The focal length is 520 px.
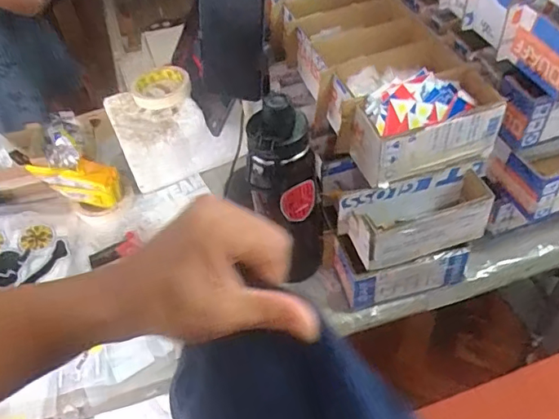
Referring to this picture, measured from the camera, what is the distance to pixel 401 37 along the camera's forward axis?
73.5 cm

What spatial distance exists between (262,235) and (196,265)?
39 millimetres

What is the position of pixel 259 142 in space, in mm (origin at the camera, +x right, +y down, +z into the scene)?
(-21, -71, 551)

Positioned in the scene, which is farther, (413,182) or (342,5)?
(342,5)

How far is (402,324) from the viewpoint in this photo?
4.657 ft

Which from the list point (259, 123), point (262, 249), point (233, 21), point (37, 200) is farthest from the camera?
point (37, 200)

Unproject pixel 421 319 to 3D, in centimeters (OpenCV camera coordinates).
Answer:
(38.0, 29.6, 140.4)

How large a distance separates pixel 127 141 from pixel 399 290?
47.2 centimetres

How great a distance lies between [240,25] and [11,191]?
0.522 metres

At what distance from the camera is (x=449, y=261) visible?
654 mm

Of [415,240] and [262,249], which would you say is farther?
[415,240]

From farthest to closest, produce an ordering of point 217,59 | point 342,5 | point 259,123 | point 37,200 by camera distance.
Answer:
point 37,200 > point 342,5 > point 217,59 > point 259,123

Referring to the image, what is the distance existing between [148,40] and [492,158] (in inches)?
36.06

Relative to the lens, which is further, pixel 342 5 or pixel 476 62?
pixel 342 5

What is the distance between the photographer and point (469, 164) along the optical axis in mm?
633

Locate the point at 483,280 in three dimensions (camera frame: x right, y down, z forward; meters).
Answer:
(0.282, 0.099, 0.724)

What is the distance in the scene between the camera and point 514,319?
5.142 ft

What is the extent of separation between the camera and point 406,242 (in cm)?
60.3

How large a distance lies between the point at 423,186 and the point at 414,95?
0.109 meters

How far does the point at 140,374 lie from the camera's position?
0.658m

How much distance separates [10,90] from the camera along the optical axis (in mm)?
1615

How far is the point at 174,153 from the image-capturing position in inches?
33.66

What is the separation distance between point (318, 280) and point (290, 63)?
33.4 cm
